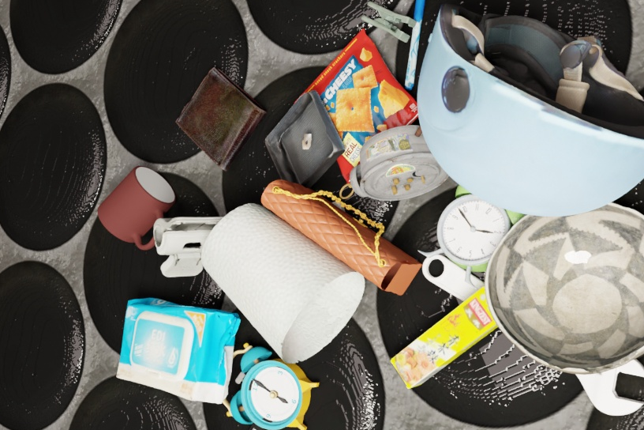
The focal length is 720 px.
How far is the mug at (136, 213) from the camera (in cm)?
101.0
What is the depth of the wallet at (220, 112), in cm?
99.2
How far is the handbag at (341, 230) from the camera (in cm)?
82.7
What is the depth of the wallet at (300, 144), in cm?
90.3
